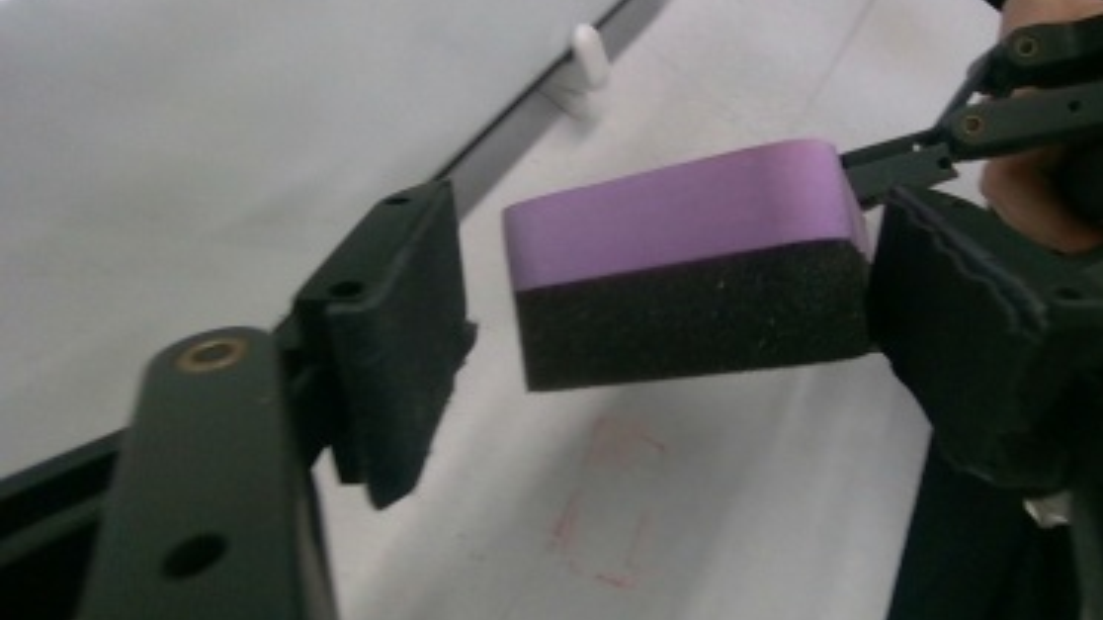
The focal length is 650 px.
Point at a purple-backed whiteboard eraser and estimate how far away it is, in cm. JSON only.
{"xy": [692, 265], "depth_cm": 10.0}
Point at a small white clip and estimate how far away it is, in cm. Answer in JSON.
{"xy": [582, 72], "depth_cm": 22.8}
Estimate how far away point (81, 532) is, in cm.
6.4
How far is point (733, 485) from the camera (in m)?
0.209
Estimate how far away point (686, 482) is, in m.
0.204
